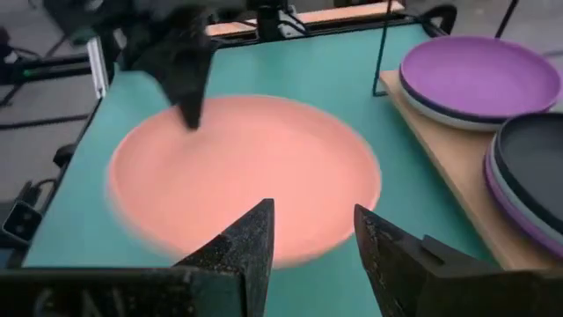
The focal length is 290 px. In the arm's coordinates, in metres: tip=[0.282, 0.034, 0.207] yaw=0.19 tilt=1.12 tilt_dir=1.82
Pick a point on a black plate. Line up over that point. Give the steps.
Black plate: at (537, 167)
Going straight down, the gripper lands: below the picture
Gap right in the picture ≈ 0.226 m
Gap up in the picture ≈ 0.127 m
Picture right, in the arm's axes = (cos(yaw), sin(yaw)) = (cos(0.19), sin(0.19)) = (0.982, 0.189)
Picture up, in the arm's axes = (-sin(yaw), cos(yaw)) = (-0.189, 0.982)
Move = gap right × picture right + gap up × picture up = 0.226 × (0.982, 0.189) + 0.127 × (-0.189, 0.982) = (0.198, 0.167) m
New position = tip + move = (0.282, 0.034) + (0.198, 0.167) = (0.480, 0.201) m
Distance to move = √(0.198² + 0.167²) = 0.259 m
Lined up before the move (within 0.02 m)? 0.259 ≥ 0.02, so no
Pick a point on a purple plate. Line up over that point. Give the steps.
Purple plate: at (479, 79)
Going straight down, the gripper lands: below the picture
Gap right in the picture ≈ 0.242 m
Gap up in the picture ≈ 0.285 m
Picture right, in the arm's axes = (cos(yaw), sin(yaw)) = (cos(0.19), sin(0.19)) = (0.982, 0.189)
Picture up, in the arm's axes = (-sin(yaw), cos(yaw)) = (-0.189, 0.982)
Move = gap right × picture right + gap up × picture up = 0.242 × (0.982, 0.189) + 0.285 × (-0.189, 0.982) = (0.184, 0.326) m
New position = tip + move = (0.282, 0.034) + (0.184, 0.326) = (0.466, 0.360) m
Distance to move = √(0.184² + 0.326²) = 0.374 m
Lined up before the move (within 0.02 m)? 0.374 ≥ 0.02, so no
